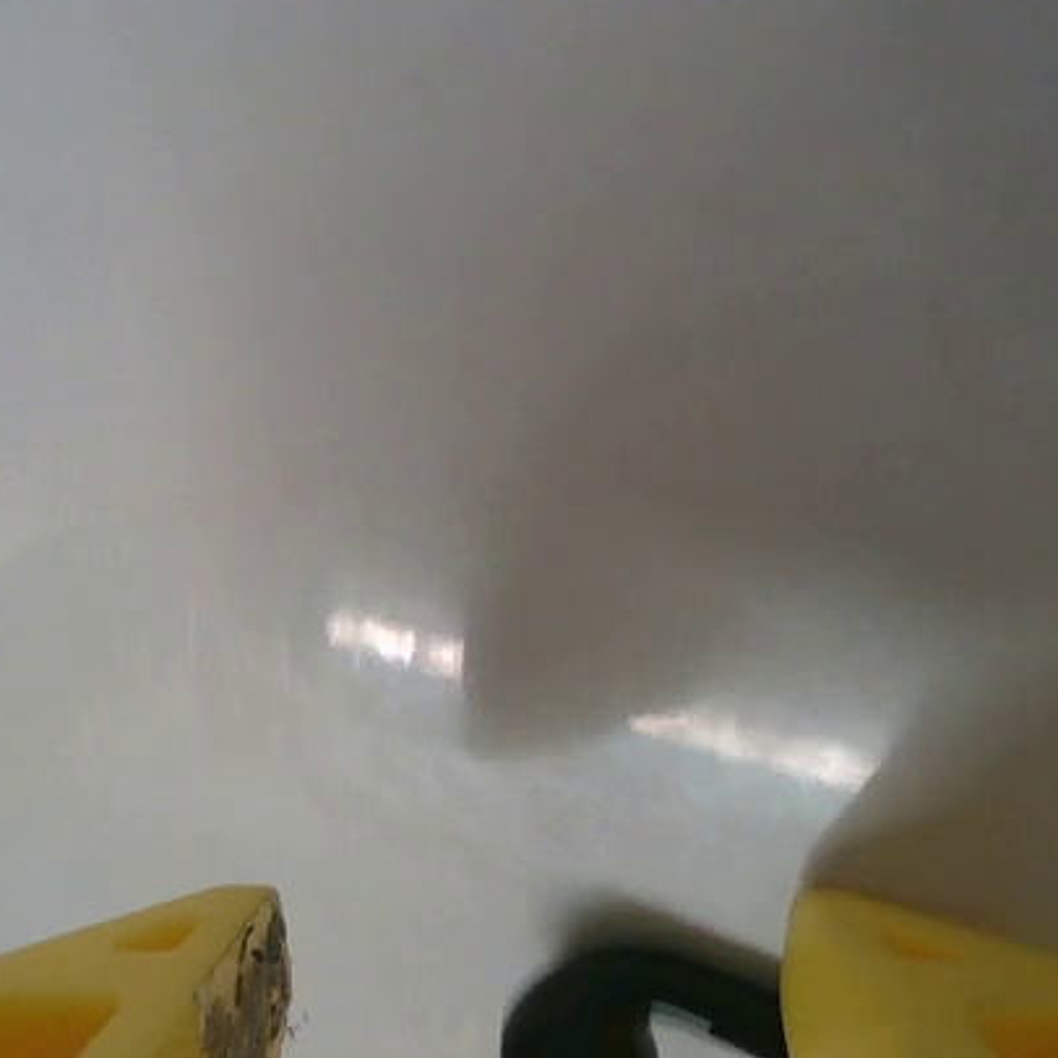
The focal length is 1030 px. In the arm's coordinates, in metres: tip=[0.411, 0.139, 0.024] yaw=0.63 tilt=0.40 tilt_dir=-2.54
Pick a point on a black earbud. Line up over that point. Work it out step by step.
Black earbud: at (592, 1041)
Spot straight below the gripper: (572, 869)
Gap right in the picture ≈ 0.006 m
Gap up in the picture ≈ -0.013 m
Picture right, in the arm's axes = (cos(yaw), sin(yaw)) = (cos(0.63), sin(0.63)) = (0.808, 0.589)
Picture up, in the arm's axes = (-sin(yaw), cos(yaw)) = (-0.589, 0.808)
Move = gap right × picture right + gap up × picture up = 0.006 × (0.808, 0.589) + (-0.013) × (-0.589, 0.808) = (0.013, -0.007) m
Goal = tip + move = (0.411, 0.139) + (0.013, -0.007) = (0.424, 0.132) m
Distance to move = √(0.013² + (-0.007)²) = 0.015 m
Lined up to begin with (within 0.02 m)? 0.015 < 0.02, so yes
